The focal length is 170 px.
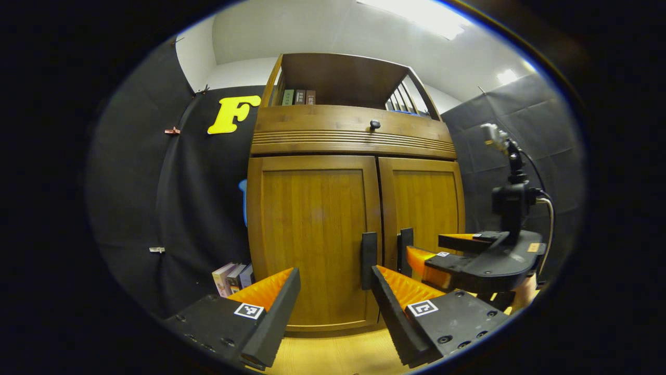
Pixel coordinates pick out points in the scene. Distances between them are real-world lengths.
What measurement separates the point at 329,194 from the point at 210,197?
66.9cm

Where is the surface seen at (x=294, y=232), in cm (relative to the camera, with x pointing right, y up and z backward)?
(-7.1, -9.3, -30.6)

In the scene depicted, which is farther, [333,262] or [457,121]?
[457,121]

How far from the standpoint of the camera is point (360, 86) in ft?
2.261

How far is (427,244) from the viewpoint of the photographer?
33.0cm

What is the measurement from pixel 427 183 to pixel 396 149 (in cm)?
11.9

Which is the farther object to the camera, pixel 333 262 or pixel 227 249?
pixel 227 249

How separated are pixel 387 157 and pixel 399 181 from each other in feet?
0.218

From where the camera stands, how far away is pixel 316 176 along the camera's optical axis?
330 millimetres

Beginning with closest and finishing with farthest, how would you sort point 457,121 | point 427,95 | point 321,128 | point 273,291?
point 273,291 < point 321,128 < point 427,95 < point 457,121

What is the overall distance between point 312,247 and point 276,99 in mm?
578

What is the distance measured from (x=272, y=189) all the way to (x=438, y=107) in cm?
213.3

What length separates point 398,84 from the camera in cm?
63.8

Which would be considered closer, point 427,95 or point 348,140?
point 348,140

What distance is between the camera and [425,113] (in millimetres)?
1167

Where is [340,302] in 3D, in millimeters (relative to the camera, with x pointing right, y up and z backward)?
(22, -287, -292)

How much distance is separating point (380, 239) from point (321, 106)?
377mm

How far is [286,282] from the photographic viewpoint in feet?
0.380

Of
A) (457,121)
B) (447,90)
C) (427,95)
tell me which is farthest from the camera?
(447,90)

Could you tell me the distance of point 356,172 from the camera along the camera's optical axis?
0.339 meters

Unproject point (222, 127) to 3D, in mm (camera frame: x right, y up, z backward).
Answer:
(-596, 386, -714)

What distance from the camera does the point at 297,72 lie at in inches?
22.18

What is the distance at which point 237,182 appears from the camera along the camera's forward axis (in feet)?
2.310
